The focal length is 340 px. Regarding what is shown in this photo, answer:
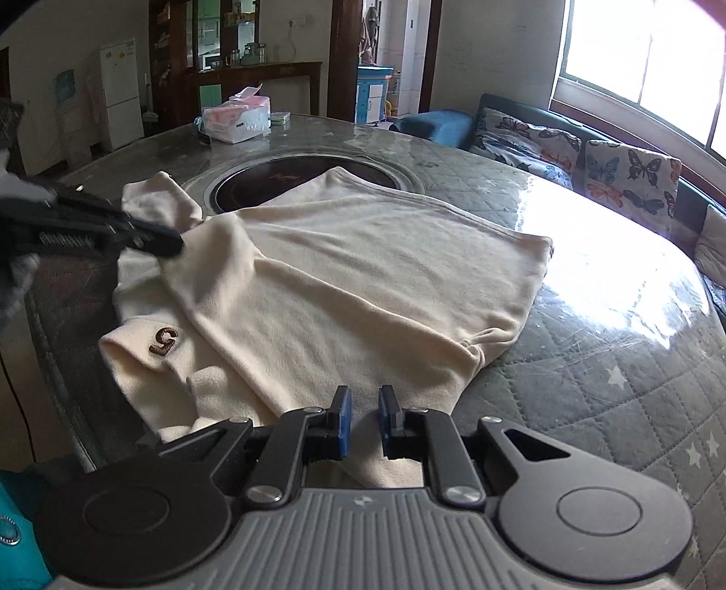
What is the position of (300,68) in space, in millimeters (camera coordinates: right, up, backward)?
(-480, 1872, -2015)

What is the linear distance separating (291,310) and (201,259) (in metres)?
0.084

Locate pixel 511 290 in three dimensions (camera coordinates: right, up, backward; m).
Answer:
(0.122, 0.021, -0.259)

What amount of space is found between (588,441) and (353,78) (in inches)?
113.27

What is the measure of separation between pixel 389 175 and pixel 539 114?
174.8cm

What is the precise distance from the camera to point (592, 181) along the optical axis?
1.432 metres

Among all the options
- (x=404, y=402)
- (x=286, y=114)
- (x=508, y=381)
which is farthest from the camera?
(x=286, y=114)

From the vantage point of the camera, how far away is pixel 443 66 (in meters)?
1.704

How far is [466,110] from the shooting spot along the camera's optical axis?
1812mm

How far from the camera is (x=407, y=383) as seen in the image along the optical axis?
0.592 ft

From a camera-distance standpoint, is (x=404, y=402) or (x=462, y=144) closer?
(x=404, y=402)

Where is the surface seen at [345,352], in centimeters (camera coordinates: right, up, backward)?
(-1.0, -2.1, -19.5)

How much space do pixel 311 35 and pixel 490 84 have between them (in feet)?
4.774

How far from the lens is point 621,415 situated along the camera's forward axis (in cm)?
17.8

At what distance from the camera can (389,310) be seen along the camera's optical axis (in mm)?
231

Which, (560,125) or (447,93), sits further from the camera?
(447,93)

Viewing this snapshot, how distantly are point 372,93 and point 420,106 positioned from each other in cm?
135.3

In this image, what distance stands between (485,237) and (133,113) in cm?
437.5

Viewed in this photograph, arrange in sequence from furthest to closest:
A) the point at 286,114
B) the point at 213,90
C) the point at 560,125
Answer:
the point at 213,90
the point at 560,125
the point at 286,114

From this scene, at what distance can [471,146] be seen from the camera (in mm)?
1636

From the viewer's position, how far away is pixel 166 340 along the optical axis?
181mm

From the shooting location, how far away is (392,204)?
360mm

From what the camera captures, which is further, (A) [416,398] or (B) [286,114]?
(B) [286,114]
